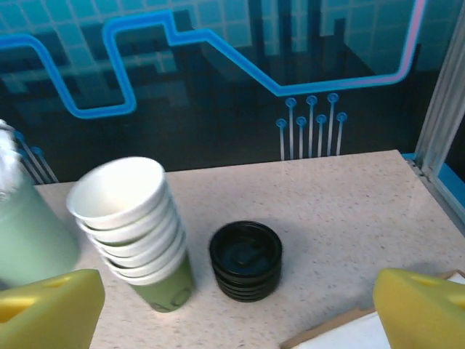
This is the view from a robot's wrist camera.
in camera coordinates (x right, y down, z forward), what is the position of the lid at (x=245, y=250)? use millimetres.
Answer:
(16, 94, 365)
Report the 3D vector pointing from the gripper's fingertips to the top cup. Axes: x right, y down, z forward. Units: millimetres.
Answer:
(-121, -22, 210)
